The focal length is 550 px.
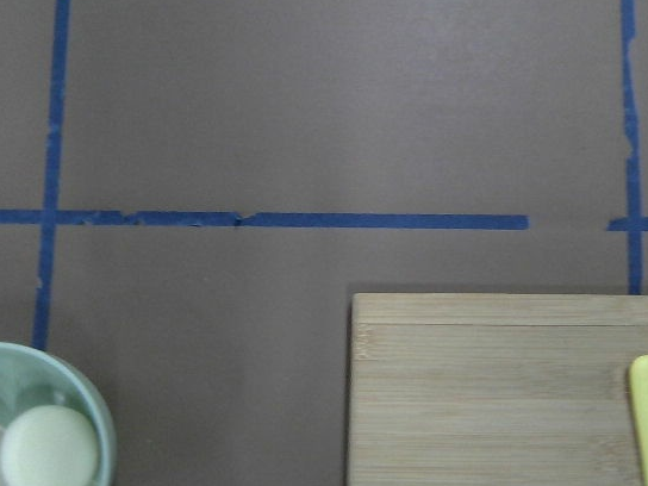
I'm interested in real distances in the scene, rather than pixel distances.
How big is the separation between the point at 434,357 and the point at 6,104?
33.6 cm

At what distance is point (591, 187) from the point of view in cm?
37.1

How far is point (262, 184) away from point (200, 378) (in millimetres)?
135

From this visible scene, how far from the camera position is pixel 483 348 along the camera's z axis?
34.6 cm

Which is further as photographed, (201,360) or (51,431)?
(201,360)

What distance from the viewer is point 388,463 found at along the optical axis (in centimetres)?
34.0

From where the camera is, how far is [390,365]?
34.7 cm

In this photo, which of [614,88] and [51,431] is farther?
[614,88]

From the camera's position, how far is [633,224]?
0.368 m

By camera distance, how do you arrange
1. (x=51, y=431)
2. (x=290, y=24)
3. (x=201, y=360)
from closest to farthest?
(x=51, y=431)
(x=201, y=360)
(x=290, y=24)

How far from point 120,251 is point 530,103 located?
297mm

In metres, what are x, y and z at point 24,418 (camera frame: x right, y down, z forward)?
(-0.173, 0.101, 0.321)

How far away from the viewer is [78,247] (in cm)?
37.3

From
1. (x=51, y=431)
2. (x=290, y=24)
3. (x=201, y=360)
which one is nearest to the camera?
(x=51, y=431)

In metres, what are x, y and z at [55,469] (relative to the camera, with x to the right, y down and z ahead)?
(-0.154, 0.130, 0.318)

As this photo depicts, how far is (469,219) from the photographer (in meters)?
0.371

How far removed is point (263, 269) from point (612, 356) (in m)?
0.232

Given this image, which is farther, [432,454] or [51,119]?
[51,119]

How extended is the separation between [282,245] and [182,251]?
67 mm

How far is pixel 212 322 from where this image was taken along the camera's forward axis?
14.42 inches

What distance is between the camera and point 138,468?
0.356 m

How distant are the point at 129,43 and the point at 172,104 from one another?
0.054 m

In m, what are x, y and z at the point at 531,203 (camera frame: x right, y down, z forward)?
(0.141, -0.027, 0.371)
